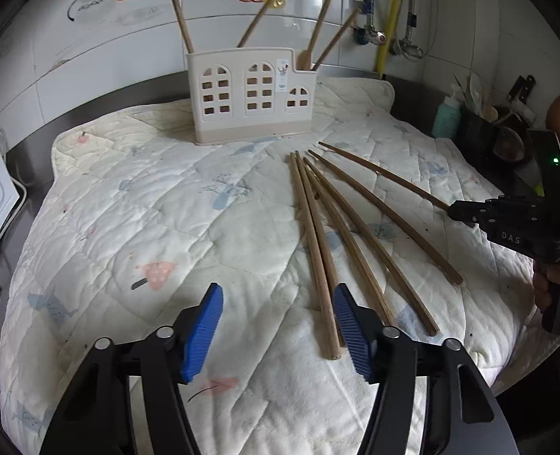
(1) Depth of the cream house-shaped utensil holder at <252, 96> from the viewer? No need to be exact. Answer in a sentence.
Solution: From the lens, the cream house-shaped utensil holder at <252, 96> is about 28 centimeters away.
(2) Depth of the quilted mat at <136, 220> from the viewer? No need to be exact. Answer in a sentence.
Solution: From the lens, the quilted mat at <136, 220> is about 19 centimeters away.
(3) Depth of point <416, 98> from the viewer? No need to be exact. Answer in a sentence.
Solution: From the lens, point <416, 98> is about 50 centimeters away.
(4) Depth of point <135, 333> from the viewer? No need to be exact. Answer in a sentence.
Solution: From the lens, point <135, 333> is about 11 centimeters away.
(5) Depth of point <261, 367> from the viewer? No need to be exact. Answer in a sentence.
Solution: From the lens, point <261, 367> is about 11 centimeters away.
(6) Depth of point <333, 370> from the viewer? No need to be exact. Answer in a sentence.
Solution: From the lens, point <333, 370> is about 11 centimeters away.
